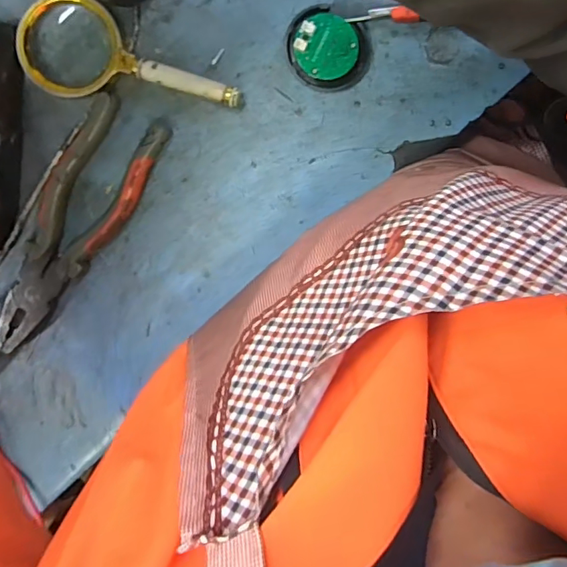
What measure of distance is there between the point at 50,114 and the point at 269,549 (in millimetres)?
328

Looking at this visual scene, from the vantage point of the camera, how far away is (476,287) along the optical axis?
16.4 cm

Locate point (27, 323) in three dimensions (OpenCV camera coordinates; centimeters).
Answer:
(-18.0, 2.5, 39.6)

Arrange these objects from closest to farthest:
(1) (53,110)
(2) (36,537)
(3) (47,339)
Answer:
1. (2) (36,537)
2. (1) (53,110)
3. (3) (47,339)

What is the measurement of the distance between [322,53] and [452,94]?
10.1cm

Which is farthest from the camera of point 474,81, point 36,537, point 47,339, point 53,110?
point 47,339

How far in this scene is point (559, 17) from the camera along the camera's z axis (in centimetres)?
18.2

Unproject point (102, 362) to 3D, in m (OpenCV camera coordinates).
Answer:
(-0.134, 0.056, 0.414)

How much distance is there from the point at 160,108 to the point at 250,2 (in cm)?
10.0

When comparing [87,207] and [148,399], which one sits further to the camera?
[87,207]

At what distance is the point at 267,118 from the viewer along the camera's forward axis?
14.14 inches

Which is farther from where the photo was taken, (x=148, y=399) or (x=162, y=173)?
(x=162, y=173)

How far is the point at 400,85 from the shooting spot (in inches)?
13.58

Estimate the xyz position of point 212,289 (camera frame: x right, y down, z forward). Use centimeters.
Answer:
(-5.1, 0.2, 39.4)

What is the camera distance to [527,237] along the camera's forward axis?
0.181m

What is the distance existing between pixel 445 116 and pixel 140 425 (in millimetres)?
280

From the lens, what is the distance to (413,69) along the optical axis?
0.341 metres

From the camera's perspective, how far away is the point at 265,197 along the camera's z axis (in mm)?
373

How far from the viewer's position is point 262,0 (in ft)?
1.116

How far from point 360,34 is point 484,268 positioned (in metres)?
0.240

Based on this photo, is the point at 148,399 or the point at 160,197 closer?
the point at 148,399

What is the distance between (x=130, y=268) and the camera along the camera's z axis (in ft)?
1.294

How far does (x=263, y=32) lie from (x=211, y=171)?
0.354 feet
